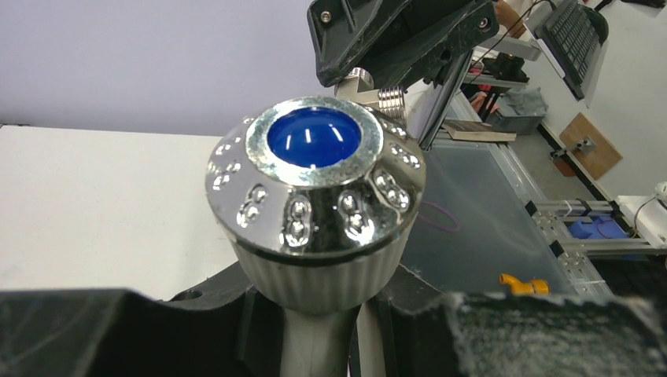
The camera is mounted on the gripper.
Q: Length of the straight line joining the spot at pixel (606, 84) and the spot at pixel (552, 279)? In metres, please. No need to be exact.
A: 2.16 m
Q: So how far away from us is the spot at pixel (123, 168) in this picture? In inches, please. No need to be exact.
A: 28 in
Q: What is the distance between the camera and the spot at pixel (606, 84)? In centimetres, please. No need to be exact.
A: 220 cm
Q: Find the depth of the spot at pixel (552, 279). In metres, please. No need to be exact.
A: 0.72 m
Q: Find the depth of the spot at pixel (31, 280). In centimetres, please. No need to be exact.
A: 53 cm
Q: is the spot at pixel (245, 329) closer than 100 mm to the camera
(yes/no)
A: yes
